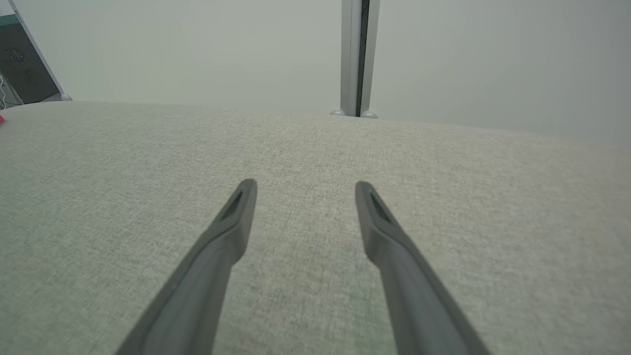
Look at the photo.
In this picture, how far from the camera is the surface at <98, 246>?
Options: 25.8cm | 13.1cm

13.1cm

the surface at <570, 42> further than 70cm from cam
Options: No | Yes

No

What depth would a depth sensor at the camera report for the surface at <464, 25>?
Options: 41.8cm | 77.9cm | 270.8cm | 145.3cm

41.8cm

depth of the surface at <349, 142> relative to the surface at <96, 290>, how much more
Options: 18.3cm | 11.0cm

11.0cm

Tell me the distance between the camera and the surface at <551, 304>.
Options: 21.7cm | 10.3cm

10.3cm

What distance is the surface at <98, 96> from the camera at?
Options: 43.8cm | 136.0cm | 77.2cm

77.2cm

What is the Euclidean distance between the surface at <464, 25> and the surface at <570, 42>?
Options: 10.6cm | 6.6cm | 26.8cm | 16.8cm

16.8cm

